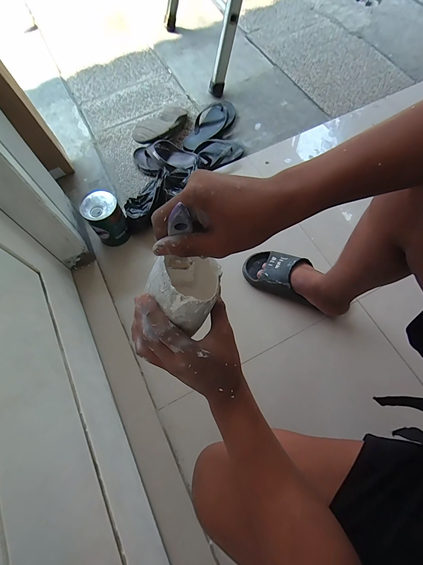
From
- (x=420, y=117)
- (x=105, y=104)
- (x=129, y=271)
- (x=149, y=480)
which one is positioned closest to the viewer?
(x=420, y=117)

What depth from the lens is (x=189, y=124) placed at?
3.494 feet

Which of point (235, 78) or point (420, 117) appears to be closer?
point (420, 117)

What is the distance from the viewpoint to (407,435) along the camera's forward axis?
430mm

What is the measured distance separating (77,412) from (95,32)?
1.817 m

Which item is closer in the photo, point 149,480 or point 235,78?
point 149,480

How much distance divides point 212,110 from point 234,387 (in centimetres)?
103.4

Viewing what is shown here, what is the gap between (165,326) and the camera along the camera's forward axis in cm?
30.7

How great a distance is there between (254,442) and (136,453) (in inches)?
16.70

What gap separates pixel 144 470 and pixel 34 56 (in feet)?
5.942

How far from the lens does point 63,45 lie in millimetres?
1425

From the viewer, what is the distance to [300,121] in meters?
1.048

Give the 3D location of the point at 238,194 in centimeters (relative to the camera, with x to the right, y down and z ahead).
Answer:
(2.4, -7.7, 25.2)

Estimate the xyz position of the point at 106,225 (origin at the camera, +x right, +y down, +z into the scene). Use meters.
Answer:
(-0.286, -0.155, 0.781)

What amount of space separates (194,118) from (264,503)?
116.3 centimetres

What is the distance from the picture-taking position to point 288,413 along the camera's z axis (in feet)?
2.425

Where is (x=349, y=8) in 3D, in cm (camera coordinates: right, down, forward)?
(62.9, -124.9, 130.3)

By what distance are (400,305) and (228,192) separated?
78.1cm

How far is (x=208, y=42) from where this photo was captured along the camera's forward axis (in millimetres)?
1228

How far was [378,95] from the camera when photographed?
1080 millimetres

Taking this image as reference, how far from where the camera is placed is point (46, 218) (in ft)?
2.115

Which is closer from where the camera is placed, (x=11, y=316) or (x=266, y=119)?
(x=11, y=316)

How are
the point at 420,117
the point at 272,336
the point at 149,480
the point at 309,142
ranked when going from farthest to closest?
the point at 309,142
the point at 272,336
the point at 149,480
the point at 420,117
